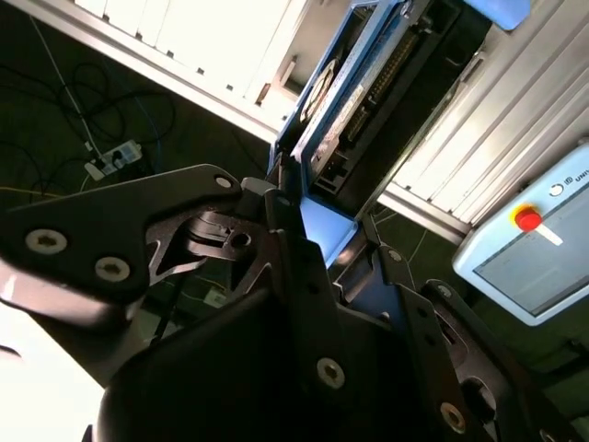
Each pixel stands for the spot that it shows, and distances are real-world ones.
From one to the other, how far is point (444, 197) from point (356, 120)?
444 mm

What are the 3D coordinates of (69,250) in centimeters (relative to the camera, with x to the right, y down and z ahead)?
(-4.1, 0.6, 6.7)

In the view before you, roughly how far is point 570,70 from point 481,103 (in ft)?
0.340

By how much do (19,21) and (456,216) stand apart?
1430mm

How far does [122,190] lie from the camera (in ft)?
0.283

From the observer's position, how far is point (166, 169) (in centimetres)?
140.1

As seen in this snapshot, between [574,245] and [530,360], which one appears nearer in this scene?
[574,245]

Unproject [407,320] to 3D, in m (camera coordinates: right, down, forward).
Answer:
(0.029, 0.026, 0.092)

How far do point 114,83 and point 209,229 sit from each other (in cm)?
137.1

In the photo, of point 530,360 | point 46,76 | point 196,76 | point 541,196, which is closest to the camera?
point 196,76

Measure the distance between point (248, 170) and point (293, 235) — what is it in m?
1.329

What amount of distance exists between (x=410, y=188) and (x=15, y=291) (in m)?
0.511

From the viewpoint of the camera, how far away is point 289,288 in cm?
8.0

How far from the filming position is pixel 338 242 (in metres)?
0.136

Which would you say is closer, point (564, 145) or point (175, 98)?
point (564, 145)

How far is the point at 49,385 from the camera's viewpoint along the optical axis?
2.58 inches

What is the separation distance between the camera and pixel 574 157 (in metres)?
0.452

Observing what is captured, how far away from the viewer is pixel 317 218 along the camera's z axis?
0.130m

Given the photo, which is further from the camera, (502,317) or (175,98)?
(502,317)

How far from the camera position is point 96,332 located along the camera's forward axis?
66 millimetres

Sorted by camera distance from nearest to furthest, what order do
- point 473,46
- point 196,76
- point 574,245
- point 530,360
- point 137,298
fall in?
1. point 137,298
2. point 473,46
3. point 196,76
4. point 574,245
5. point 530,360

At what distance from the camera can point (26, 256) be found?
0.202 feet

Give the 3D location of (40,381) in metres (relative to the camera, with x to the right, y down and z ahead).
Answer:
(-0.047, 0.030, 0.066)
